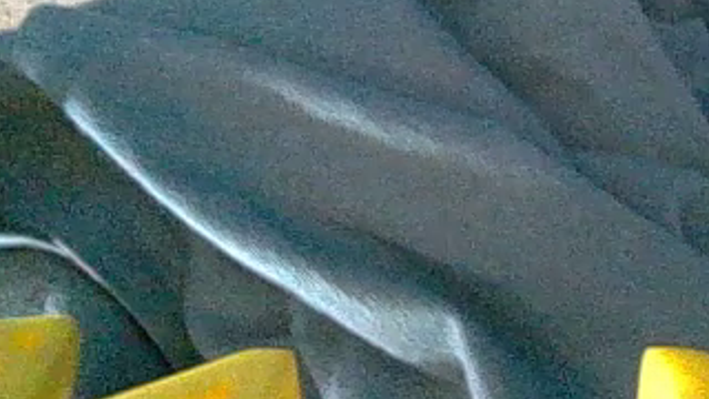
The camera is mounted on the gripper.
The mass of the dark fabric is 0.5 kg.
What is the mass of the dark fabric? 0.5 kg
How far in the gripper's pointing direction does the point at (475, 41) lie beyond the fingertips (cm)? 10.1
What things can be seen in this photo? Dark grey cloth and yellow gripper fingers
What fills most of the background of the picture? Most of the view is filled by dark, greyish fabric with loose folds.
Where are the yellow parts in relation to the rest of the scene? The yellow parts are along the bottom edge of the view, in front of the dark cloth.
